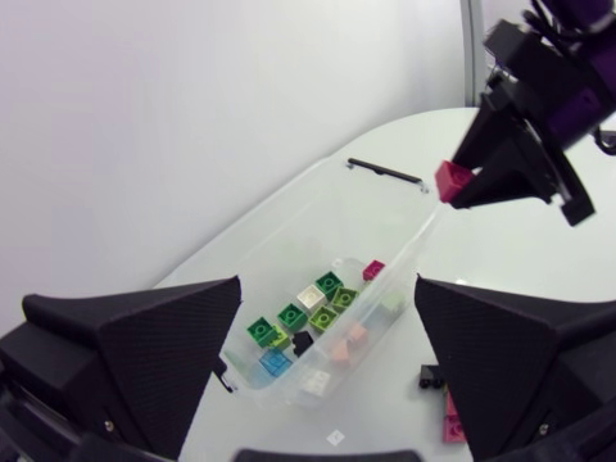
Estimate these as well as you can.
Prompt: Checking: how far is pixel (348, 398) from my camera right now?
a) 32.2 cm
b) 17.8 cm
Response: a

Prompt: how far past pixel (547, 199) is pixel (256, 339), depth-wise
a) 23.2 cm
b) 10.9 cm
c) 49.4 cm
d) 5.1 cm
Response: a

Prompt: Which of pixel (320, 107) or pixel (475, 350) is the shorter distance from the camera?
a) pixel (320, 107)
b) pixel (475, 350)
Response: b

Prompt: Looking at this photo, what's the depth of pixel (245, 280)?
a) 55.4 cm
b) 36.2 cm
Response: b

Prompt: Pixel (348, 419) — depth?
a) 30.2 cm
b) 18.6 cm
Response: a

